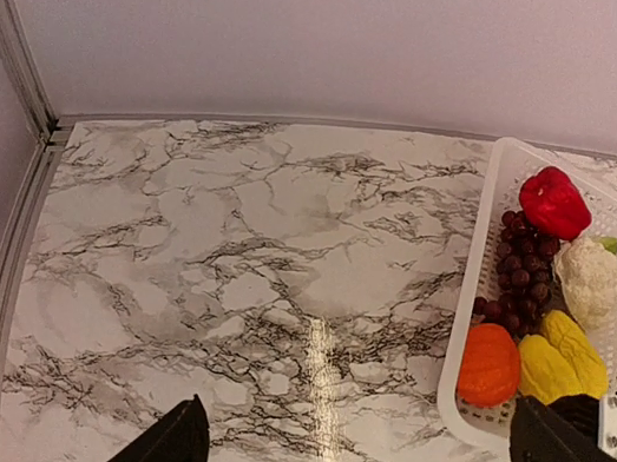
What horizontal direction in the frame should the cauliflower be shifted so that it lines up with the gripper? left
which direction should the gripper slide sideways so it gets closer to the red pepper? right
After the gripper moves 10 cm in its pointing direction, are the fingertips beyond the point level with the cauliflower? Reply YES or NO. NO
